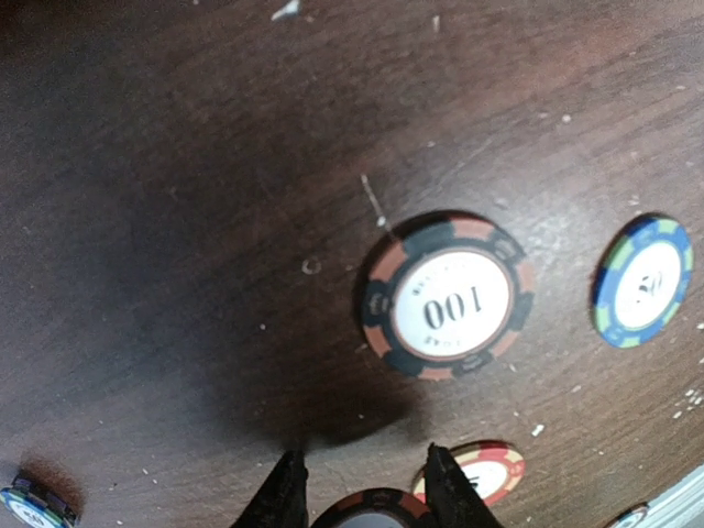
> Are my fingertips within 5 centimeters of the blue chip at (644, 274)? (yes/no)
No.
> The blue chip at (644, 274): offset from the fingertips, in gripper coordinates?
Right: 7.6 centimeters, then up: 5.3 centimeters, then forward: 1.2 centimeters.
